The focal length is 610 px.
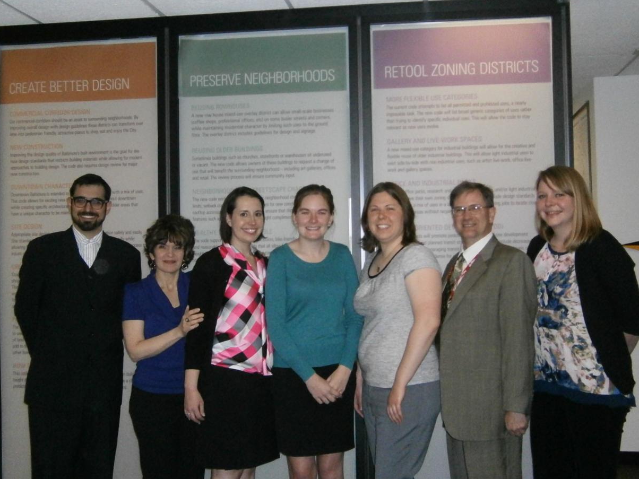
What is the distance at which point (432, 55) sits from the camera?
3.27 m

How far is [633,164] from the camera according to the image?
4633 mm

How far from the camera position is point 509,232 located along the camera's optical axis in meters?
3.22

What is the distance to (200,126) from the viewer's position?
3.38 meters

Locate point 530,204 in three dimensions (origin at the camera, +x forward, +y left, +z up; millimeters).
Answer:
(3211, -1099, 183)

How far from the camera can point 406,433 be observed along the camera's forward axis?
7.70ft

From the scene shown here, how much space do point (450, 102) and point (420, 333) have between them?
1.51 meters

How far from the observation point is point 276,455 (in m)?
2.55

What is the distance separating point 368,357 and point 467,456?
1.66 ft

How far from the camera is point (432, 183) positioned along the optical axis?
326 cm

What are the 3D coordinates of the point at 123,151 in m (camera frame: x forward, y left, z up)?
(3.42, 1.10, 0.50)

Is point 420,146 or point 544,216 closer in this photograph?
point 544,216

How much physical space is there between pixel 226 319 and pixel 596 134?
3490 mm

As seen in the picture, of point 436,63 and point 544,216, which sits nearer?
point 544,216

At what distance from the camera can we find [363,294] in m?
2.48

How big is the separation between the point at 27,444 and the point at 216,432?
1.57 m

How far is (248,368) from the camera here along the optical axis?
2459mm

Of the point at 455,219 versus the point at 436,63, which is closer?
the point at 455,219

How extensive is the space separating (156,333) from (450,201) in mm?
1375

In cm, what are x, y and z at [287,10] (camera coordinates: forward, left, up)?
(333, 18, 125)

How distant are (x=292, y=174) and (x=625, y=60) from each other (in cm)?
268
